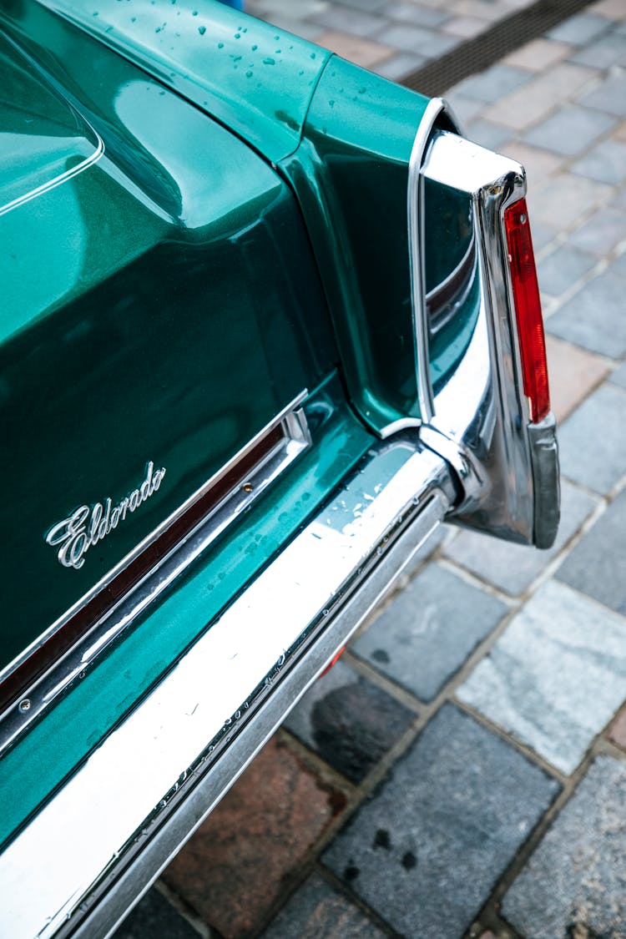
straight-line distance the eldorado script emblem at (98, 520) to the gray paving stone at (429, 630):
0.71 m
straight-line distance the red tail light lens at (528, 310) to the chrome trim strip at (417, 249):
0.14 m
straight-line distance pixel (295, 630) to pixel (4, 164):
0.50 m
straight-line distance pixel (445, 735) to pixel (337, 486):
0.45 m
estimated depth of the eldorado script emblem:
1.13 m
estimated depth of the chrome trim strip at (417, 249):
1.27 m
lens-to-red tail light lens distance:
1.31 m
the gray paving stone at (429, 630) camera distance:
1.72 m
